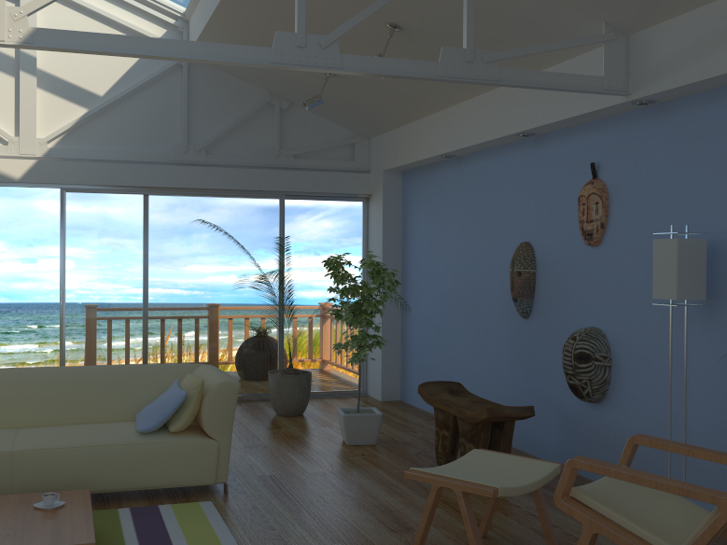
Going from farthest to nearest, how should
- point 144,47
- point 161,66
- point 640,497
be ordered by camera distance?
1. point 161,66
2. point 144,47
3. point 640,497

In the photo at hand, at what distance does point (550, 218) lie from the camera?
558cm

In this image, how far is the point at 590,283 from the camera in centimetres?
517

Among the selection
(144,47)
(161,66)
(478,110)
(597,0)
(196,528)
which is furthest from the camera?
(161,66)

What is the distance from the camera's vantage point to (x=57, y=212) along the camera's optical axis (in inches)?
528

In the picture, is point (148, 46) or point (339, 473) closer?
point (148, 46)

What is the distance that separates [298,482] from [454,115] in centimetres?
311

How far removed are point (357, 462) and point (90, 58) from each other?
4.41 m

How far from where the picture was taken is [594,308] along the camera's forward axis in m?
5.12

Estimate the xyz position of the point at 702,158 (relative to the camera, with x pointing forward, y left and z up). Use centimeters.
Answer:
(428, -172, 58)

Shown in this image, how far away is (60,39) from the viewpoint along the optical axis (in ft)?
11.5

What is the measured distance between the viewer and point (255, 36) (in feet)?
21.5

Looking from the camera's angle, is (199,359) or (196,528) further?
(199,359)

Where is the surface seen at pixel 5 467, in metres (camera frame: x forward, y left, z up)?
(4.22, 1.86, -1.01)

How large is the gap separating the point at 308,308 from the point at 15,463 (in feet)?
13.5

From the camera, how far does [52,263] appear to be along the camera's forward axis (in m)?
13.4

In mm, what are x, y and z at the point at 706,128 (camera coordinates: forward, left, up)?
(4263, -1726, 728)

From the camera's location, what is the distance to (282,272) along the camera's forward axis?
730 centimetres

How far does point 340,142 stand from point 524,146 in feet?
8.60

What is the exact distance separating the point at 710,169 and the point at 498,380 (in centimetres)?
249

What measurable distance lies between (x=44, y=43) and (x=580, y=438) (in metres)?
3.82

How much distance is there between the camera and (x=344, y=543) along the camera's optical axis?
12.8ft

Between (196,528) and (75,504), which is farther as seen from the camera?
(196,528)
